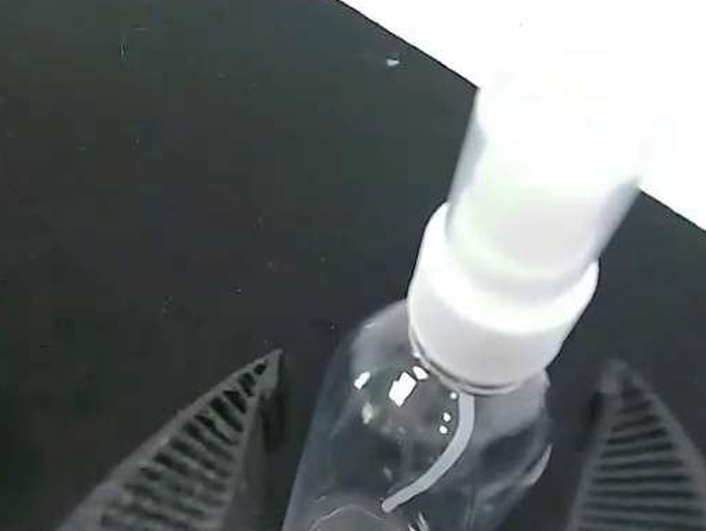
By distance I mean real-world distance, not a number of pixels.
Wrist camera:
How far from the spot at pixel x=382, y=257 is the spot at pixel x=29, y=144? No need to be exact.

15 cm

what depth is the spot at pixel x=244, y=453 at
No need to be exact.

10 cm

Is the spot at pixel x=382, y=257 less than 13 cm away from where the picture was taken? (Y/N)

N

